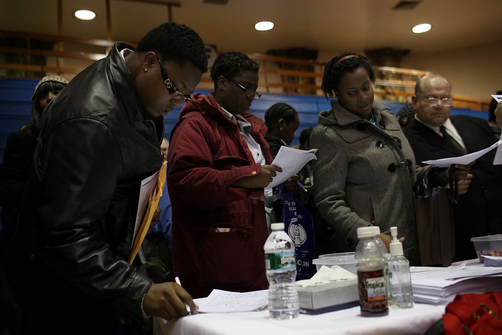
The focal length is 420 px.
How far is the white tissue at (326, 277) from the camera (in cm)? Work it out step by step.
Edges: (295, 284), (353, 274)
Actual size ≈ 15.9 cm
Size in the image = √((353 - 295)² + (284 - 274)²) = 59 px
Depth = focal length · actual size / size in the image = 420 · 15.9 / 59 = 113.2 cm
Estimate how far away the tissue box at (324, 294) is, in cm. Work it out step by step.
Edges: (298, 301), (358, 293)
Actual size ≈ 14.3 cm
Size in the image = √((358 - 298)² + (301 - 293)²) = 61 px
Depth = focal length · actual size / size in the image = 420 · 14.3 / 61 = 98.5 cm
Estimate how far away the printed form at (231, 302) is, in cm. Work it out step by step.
Edges: (194, 301), (268, 301)
Actual size ≈ 20.2 cm
Size in the image = 268 - 194 = 74 px
Depth = focal length · actual size / size in the image = 420 · 20.2 / 74 = 114.6 cm
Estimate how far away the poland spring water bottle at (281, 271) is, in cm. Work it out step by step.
Edges: (277, 222), (284, 319)
Actual size ≈ 22.4 cm
Size in the image = √((284 - 277)² + (319 - 222)²) = 97 px
Depth = focal length · actual size / size in the image = 420 · 22.4 / 97 = 97.0 cm
